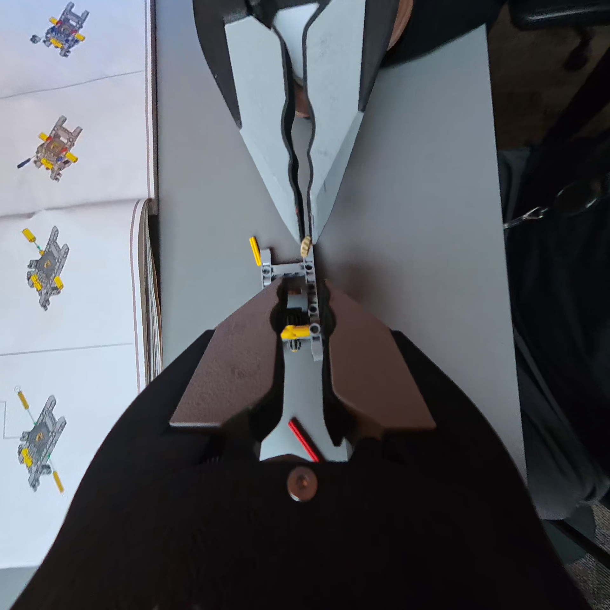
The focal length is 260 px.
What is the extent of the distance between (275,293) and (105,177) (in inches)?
8.64

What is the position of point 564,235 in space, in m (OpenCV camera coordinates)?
(0.221, -0.059, 0.218)

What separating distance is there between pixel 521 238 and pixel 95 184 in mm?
399

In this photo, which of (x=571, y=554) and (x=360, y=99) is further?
(x=571, y=554)

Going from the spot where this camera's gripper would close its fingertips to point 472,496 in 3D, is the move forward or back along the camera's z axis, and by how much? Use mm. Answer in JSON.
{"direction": "back", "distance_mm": 101}

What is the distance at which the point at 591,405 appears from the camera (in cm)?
23.5

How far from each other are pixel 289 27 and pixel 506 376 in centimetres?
24.2

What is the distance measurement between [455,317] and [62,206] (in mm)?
335

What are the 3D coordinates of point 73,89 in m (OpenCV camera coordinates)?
(-0.217, -0.202, 0.240)

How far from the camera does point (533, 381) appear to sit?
0.885 feet

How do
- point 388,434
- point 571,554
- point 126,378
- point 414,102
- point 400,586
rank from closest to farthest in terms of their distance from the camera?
point 400,586
point 388,434
point 126,378
point 414,102
point 571,554

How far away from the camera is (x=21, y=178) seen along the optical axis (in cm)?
23.0

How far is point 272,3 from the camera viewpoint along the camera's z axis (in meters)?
0.12

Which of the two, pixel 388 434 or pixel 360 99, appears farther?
pixel 360 99

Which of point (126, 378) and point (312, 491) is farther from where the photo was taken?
point (126, 378)

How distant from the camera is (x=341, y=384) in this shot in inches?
2.92

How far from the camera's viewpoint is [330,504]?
0.05 m

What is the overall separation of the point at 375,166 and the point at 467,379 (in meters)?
0.17

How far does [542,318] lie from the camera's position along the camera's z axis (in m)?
0.24

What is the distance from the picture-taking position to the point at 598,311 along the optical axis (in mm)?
201

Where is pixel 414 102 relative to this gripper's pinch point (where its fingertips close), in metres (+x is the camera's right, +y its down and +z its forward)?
(0.091, -0.153, 0.060)

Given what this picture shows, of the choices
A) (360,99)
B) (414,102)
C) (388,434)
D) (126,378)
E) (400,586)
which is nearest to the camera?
(400,586)

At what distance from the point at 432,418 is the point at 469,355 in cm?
14.2

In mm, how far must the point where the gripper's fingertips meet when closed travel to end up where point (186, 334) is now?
112

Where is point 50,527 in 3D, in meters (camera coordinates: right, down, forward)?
(-0.184, 0.161, 0.185)

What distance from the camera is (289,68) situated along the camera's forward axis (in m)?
0.12

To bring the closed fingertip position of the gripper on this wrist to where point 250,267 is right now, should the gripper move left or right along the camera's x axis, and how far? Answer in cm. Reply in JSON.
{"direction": "left", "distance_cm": 4.3}
